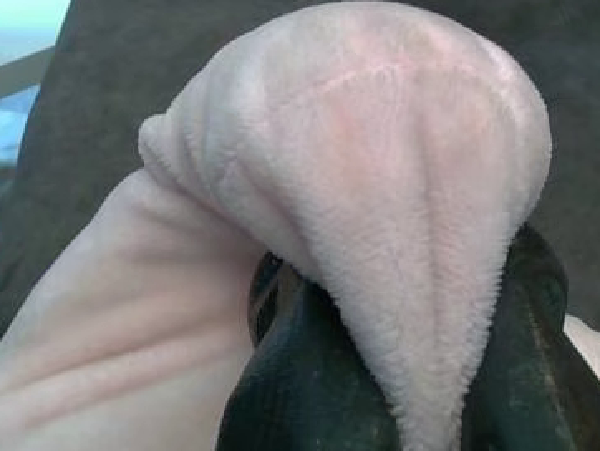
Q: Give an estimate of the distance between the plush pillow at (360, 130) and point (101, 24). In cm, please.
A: 52 cm or so.
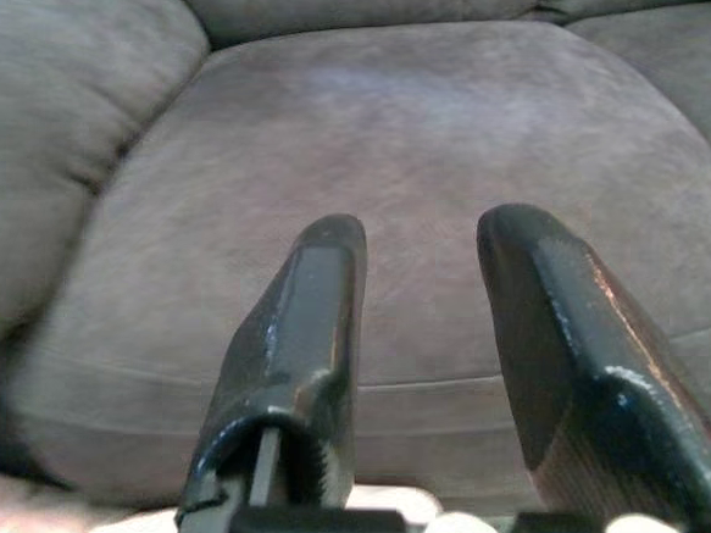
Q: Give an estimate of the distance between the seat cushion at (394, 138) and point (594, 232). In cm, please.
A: 15 cm or so.
